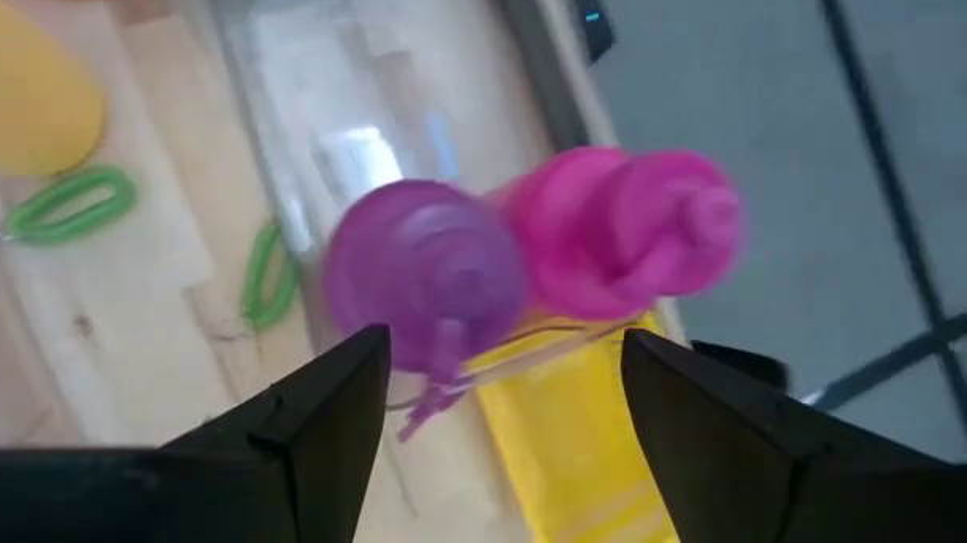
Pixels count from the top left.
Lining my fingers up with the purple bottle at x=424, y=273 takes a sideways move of 0.021 metres to the left.
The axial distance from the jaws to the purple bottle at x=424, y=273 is 0.049 metres.
